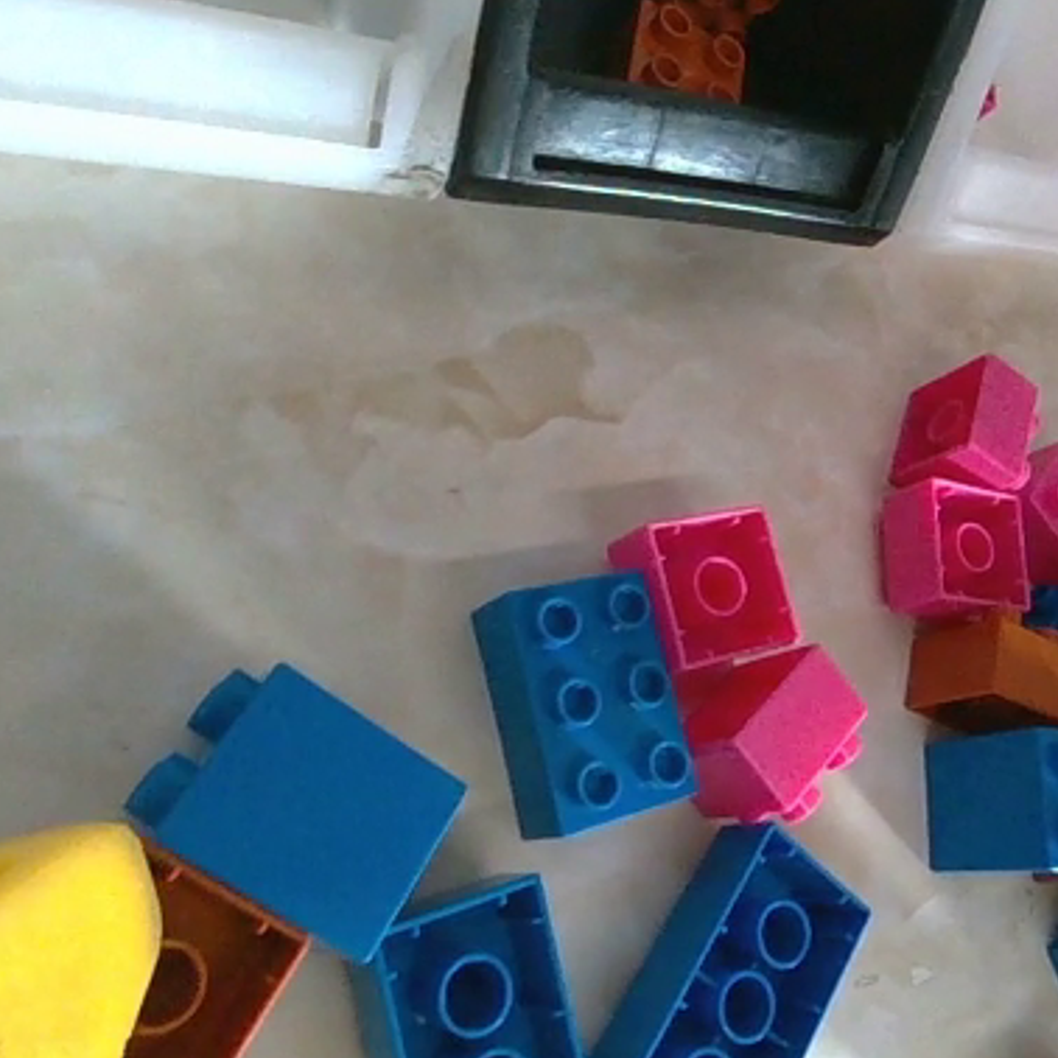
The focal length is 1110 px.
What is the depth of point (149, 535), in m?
0.201
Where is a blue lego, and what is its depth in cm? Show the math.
Pixel: (323, 815)
Endpoints: (210, 746), (419, 876)
Apparent size = sqrt((419 - 210)^2 + (876 - 746)^2) = 246 px
Physical size ≈ 3.9 cm
Depth = focal length * physical size / apparent size = 1110 * 3.9 / 246 = 17.6 cm
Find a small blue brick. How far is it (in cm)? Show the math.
Pixel: (1037, 799)
Endpoints: (1035, 729), (1035, 869)
Apparent size = 869 - 729 = 140 px
Physical size ≈ 3.1 cm
Depth = focal length * physical size / apparent size = 1110 * 3.1 / 140 = 24.6 cm
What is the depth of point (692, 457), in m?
0.271
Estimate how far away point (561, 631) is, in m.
0.216
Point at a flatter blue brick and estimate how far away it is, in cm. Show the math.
Pixel: (471, 1045)
Endpoints: (367, 1057), (568, 1008)
Apparent size = sqrt((568 - 367)^2 + (1057 - 1008)^2) = 207 px
Physical size ≈ 3.5 cm
Depth = focal length * physical size / apparent size = 1110 * 3.5 / 207 = 18.8 cm
